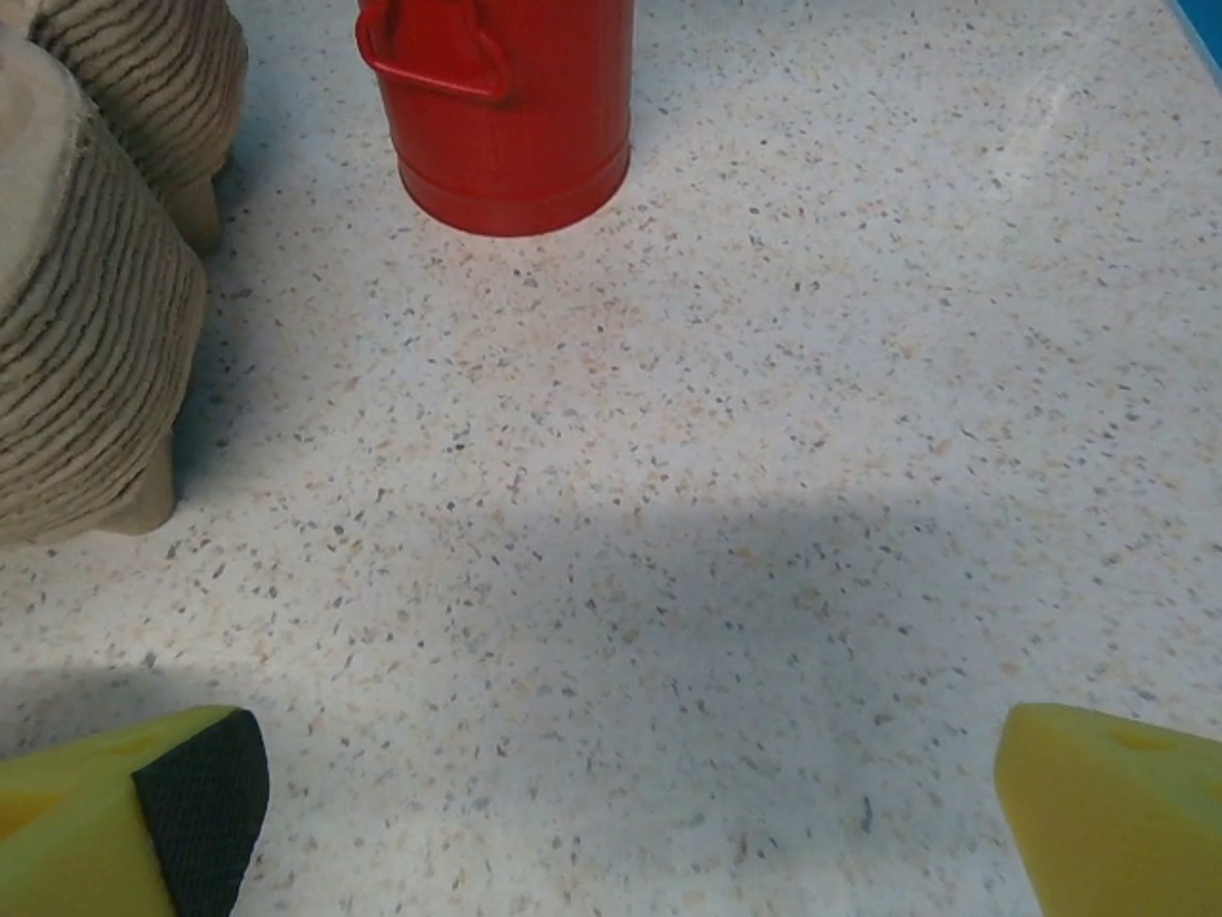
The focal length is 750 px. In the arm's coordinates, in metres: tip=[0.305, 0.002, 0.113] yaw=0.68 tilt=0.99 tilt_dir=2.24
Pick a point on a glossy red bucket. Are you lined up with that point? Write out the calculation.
Glossy red bucket: at (503, 90)
Going straight down, the gripper lands at: (615, 820)
Gap right in the picture ≈ -0.032 m
Gap up in the picture ≈ 0.186 m
Picture right, in the arm's axes = (cos(yaw), sin(yaw)) = (cos(0.68), sin(0.68)) = (0.778, 0.629)
Picture up, in the arm's axes = (-sin(yaw), cos(yaw)) = (-0.629, 0.778)
Move = gap right × picture right + gap up × picture up = -0.032 × (0.778, 0.629) + 0.186 × (-0.629, 0.778) = (-0.142, 0.125) m
Goal = tip + move = (0.305, 0.002) + (-0.142, 0.125) = (0.163, 0.127) m
Distance to move = √((-0.142)² + 0.125²) = 0.189 m
Lined up (within 0.02 m)? 0.189 ≥ 0.02, so no
